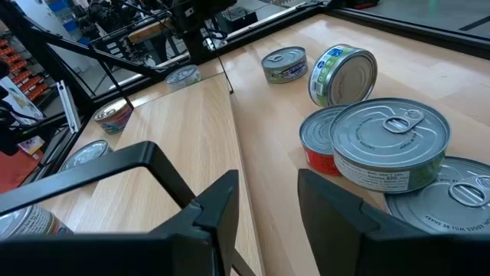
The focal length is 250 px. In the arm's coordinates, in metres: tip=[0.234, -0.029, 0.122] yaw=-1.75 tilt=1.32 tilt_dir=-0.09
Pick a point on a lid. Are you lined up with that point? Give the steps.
Lid: at (390, 133)
Spot straight below the gripper: below the picture
Error right in the picture ≈ 0.093 m
Error up in the picture ≈ 0.091 m
Picture right, in the arm's axes = (cos(yaw), sin(yaw)) = (cos(-1.75), sin(-1.75)) = (-0.178, -0.984)
Picture up, in the arm's axes = (-sin(yaw), cos(yaw)) = (0.984, -0.178)
Move = error right × picture right + error up × picture up = 0.093 × (-0.178, -0.984) + 0.091 × (0.984, -0.178) = (0.073, -0.108) m
New position = tip + move = (0.234, -0.029) + (0.073, -0.108) = (0.307, -0.137) m
Distance to move = √(0.073² + (-0.108)²) = 0.130 m
Lined up (within 0.02 m)? 0.130 ≥ 0.02, so no
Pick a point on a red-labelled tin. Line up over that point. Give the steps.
Red-labelled tin: at (315, 126)
Spot straight below the gripper: below the picture
Error right in the picture ≈ 0.044 m
Error up in the picture ≈ 0.166 m
Picture right, in the arm's axes = (cos(yaw), sin(yaw)) = (cos(-1.75), sin(-1.75)) = (-0.178, -0.984)
Picture up, in the arm's axes = (-sin(yaw), cos(yaw)) = (0.984, -0.178)
Move = error right × picture right + error up × picture up = 0.044 × (-0.178, -0.984) + 0.166 × (0.984, -0.178) = (0.156, -0.073) m
New position = tip + move = (0.234, -0.029) + (0.156, -0.073) = (0.390, -0.102) m
Distance to move = √(0.156² + (-0.073)²) = 0.172 m
Lined up to begin with (within 0.02 m)? 0.172 ≥ 0.02, so no
